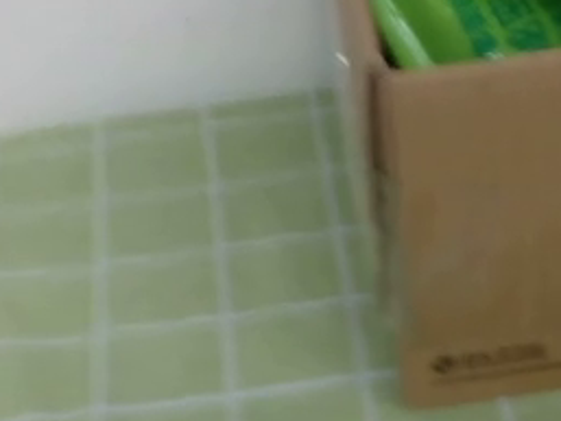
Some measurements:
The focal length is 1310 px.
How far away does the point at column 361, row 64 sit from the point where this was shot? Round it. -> 16 in
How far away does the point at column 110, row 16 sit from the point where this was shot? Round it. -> 26 in
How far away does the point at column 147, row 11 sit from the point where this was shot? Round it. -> 26 in
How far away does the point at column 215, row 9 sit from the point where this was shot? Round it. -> 26 in
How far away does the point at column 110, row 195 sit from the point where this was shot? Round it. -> 25 in
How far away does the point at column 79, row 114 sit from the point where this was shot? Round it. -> 27 in
